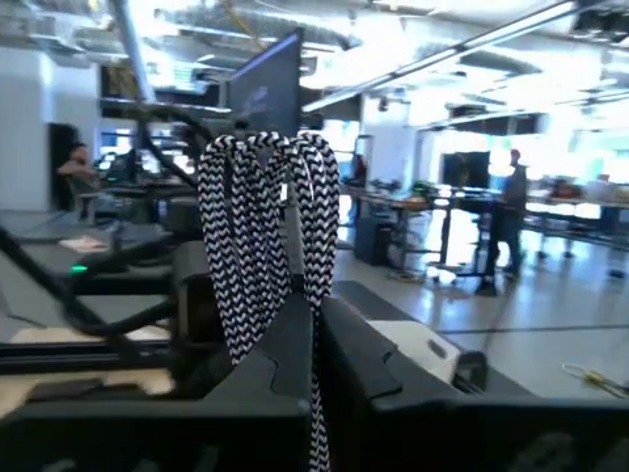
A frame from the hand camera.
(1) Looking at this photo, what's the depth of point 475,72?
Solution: 5.29 m.
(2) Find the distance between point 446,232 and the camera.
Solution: 4.65 m.
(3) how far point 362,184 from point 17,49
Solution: 4.28 m.
